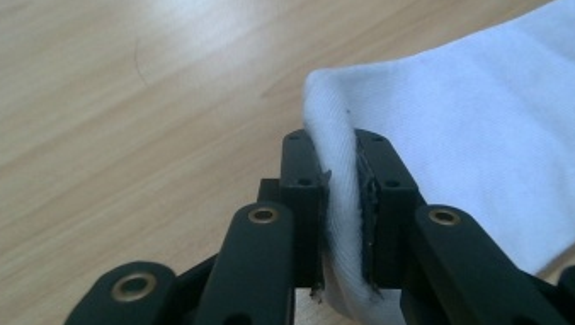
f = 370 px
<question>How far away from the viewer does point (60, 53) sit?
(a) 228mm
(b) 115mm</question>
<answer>(a) 228mm</answer>
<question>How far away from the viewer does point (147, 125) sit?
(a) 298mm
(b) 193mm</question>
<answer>(b) 193mm</answer>
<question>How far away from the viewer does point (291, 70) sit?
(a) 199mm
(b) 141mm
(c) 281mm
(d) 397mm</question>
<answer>(a) 199mm</answer>
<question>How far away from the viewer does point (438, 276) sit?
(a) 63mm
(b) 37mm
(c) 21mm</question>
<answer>(a) 63mm</answer>
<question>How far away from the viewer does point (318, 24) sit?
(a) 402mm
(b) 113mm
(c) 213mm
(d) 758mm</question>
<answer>(c) 213mm</answer>
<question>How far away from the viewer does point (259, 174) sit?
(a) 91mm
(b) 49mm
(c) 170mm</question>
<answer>(c) 170mm</answer>
